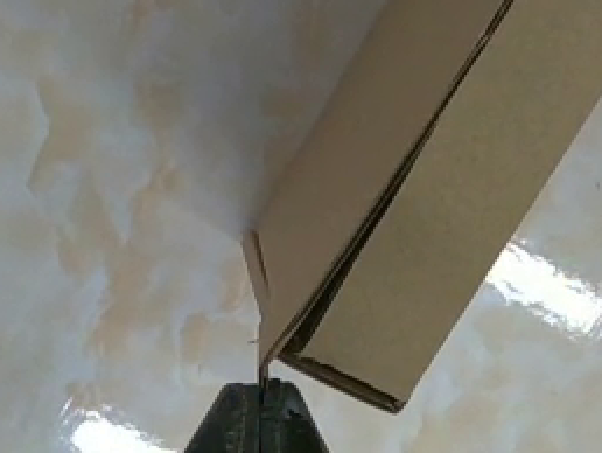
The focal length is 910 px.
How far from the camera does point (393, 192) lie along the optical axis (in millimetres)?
152

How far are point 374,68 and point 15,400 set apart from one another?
12.8cm

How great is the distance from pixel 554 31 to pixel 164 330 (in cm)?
13.2

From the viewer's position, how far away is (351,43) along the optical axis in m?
0.230

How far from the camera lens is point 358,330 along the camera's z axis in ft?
0.502

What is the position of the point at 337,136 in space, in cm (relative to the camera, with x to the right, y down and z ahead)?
(0.8, -2.0, 20.6)

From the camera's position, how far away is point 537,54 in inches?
5.92

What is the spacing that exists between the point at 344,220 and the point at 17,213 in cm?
10.5

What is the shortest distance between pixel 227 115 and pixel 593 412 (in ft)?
0.420

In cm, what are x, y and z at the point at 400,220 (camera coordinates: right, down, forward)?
(1.6, -0.1, 15.1)

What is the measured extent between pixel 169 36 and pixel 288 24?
0.029 m

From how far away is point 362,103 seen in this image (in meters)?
0.202

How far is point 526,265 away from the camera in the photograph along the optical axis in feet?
0.796

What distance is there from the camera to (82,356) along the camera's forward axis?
0.240 meters

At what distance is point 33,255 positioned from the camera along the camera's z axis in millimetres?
234

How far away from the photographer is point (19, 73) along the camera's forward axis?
8.90 inches

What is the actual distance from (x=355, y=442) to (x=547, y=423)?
53mm

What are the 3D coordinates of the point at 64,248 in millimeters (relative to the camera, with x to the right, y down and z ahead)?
(-62, 6, 234)
